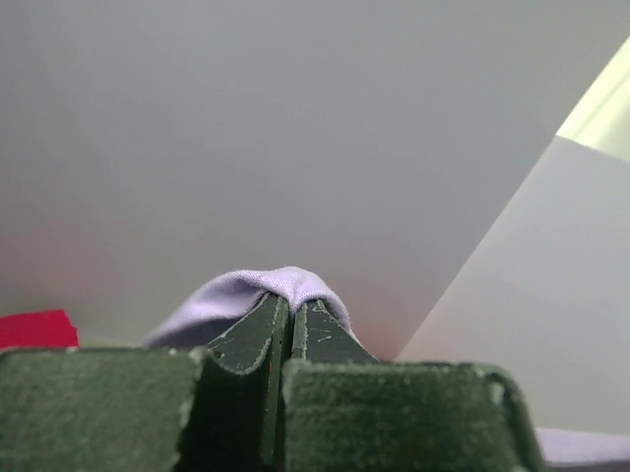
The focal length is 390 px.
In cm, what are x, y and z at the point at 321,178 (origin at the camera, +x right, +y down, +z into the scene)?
(1.7, -13.3, 85.7)

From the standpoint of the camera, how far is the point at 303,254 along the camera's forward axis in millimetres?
948

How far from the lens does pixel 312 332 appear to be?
89 mm

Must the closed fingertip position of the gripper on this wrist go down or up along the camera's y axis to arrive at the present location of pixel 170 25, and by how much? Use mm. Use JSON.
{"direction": "up", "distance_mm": 371}

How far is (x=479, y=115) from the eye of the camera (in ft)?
2.900

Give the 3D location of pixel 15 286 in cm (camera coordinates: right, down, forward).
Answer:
(-61.0, 9.9, 77.9)

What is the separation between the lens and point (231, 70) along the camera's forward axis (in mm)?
693

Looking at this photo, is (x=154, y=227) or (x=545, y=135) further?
(x=545, y=135)

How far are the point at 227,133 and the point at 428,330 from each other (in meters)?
0.833

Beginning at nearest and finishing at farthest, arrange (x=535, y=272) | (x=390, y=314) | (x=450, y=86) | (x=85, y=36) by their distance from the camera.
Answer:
(x=85, y=36) < (x=450, y=86) < (x=535, y=272) < (x=390, y=314)

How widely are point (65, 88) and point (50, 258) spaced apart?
0.342m

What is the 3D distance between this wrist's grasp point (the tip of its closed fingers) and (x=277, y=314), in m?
0.048

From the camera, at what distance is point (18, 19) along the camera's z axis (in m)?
0.576

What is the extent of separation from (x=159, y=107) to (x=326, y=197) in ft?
1.277

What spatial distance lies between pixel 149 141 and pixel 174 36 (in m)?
0.189

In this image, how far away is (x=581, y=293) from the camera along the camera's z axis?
84.8 centimetres

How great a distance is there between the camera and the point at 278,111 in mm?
754

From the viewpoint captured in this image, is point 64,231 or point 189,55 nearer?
point 189,55

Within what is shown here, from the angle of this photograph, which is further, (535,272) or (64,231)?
(535,272)

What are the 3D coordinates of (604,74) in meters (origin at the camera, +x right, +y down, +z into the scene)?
(0.709, -0.401, 0.928)

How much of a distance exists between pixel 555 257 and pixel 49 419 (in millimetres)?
1071

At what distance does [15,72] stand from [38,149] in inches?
4.98

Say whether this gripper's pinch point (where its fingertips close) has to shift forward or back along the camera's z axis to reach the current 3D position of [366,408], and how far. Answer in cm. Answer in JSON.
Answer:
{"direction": "back", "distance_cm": 11.9}

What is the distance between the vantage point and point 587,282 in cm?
84.2

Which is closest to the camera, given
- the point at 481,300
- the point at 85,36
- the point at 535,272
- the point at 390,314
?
the point at 85,36

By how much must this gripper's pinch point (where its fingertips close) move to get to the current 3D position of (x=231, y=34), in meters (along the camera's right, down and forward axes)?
(-0.136, -0.371, 0.514)

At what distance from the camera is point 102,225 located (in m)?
0.770
